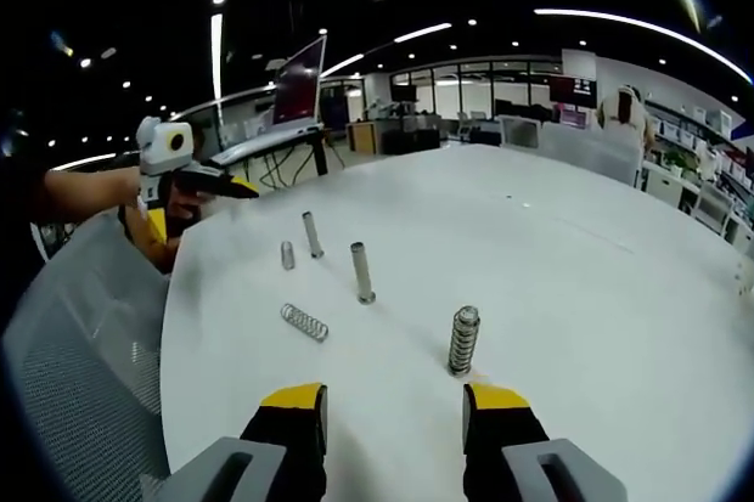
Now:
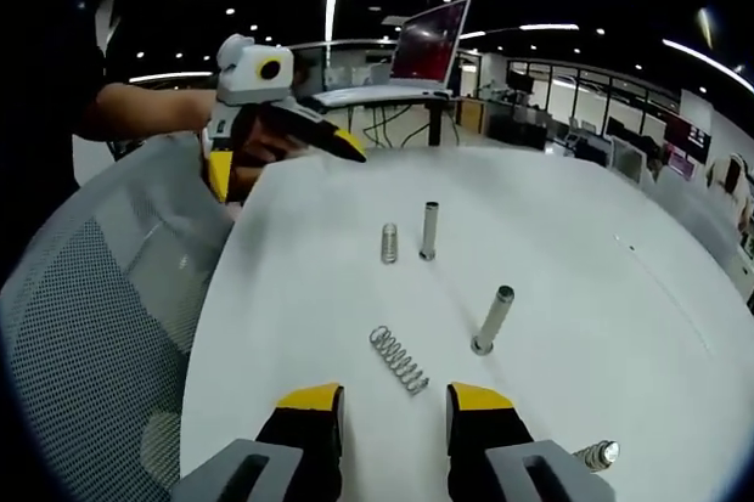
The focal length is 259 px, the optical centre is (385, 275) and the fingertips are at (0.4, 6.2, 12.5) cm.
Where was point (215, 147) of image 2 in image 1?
[150, 208]
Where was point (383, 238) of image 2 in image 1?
[282, 253]
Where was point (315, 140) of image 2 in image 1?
[219, 190]
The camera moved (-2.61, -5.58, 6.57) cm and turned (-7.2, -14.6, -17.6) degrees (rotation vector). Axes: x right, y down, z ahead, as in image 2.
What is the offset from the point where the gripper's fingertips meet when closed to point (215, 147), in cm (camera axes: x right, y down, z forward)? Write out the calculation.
In image 1: (150, 208)
Lens distortion: too large to triangulate
Depth by eye ≈ 16.1 cm
Right of the camera ≈ -14.1 cm
Down from the camera ≈ -10.6 cm
From the fingertips = (right, down, depth) − fingertips = (-14.1, -10.6, 16.1) − (0.4, 6.2, 12.5) = (-14.5, -16.8, 3.6) cm
Is that point where the fingertips would close? no
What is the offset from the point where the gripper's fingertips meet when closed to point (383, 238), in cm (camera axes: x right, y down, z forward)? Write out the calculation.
In image 1: (282, 253)
Lens distortion: too large to triangulate
Depth by eye ≈ 26.5 cm
Right of the camera = (x − centre x) × depth / focal length = (383 − 385) × 26.5 / 259 = -0.2 cm
Down from the camera = (y − centre y) × depth / focal length = (238 − 275) × 26.5 / 259 = -3.8 cm
From the fingertips = (right, down, depth) − fingertips = (-0.2, -3.8, 26.5) − (0.4, 6.2, 12.5) = (-0.6, -10.0, 14.0) cm
Is that point where the fingertips would close? no
